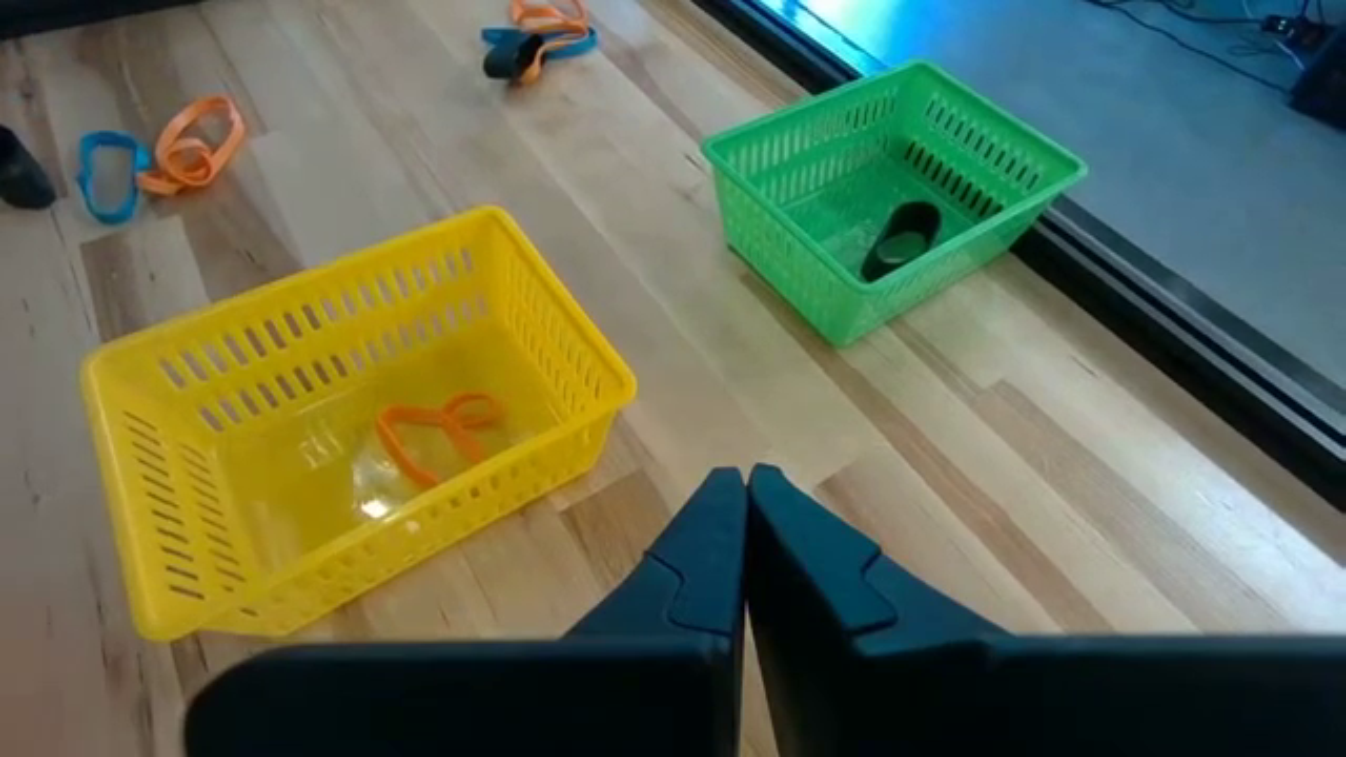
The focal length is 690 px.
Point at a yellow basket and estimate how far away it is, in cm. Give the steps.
Position in the image: (236, 398)
Opposite edges: (302, 275), (408, 565)
Size in pixels = sqrt((408 - 302)**2 + (565 - 275)**2) = 309 px
Physical size ~ 11.3 cm
Depth = focal length * physical size / size in pixels = 690 * 11.3 / 309 = 25.2 cm
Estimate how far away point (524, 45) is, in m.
0.416
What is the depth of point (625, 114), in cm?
41.7
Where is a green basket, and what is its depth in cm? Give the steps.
Position in the image: (899, 137)
Opposite edges: (746, 261), (1000, 112)
Size in pixels = sqrt((1000 - 746)**2 + (261 - 112)**2) = 294 px
Physical size ~ 15.0 cm
Depth = focal length * physical size / size in pixels = 690 * 15.0 / 294 = 35.2 cm
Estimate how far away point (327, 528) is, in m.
0.250
